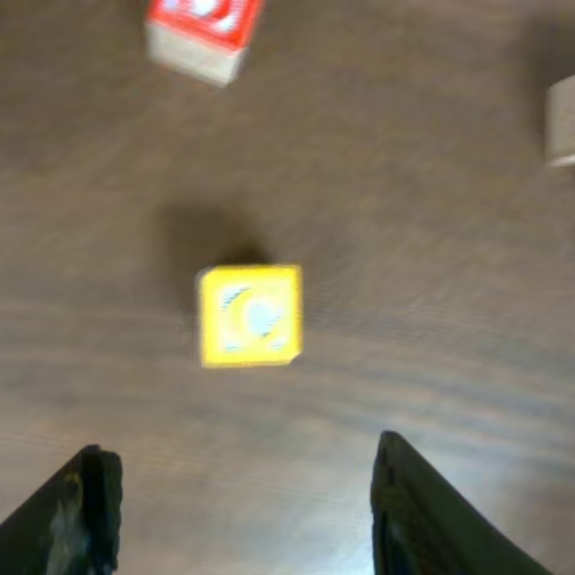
(1) How wide is the yellow block where the fingers would close on it?
Solution: 1.3 in
(2) Looking at this photo, what's the depth of the yellow block?
Solution: 6.5 in
